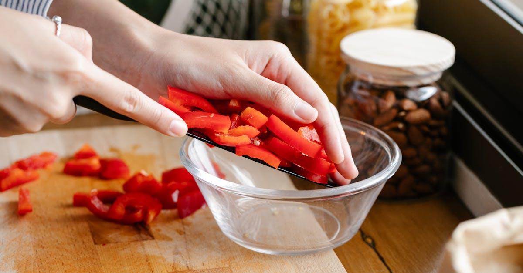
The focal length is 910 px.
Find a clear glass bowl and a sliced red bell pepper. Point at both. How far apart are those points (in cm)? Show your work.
Clear glass bowl: pixel (290, 199), depth: about 66.4 cm
Sliced red bell pepper: pixel (298, 156), depth: about 67.8 cm
Gap across the image: about 3.1 cm
Depth gap = 67.8 - 66.4 = 1.4 cm
Straight-line distance = sqrt(gap across the image^2 + depth gap^2) = sqrt(3.1^2 + 1.4^2) = 3.4 cm
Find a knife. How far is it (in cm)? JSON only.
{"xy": [190, 133], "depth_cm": 66.5}
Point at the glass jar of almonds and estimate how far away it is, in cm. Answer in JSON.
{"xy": [401, 102], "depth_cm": 76.2}
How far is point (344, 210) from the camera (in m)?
0.699
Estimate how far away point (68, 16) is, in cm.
76.5
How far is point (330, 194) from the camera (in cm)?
66.8
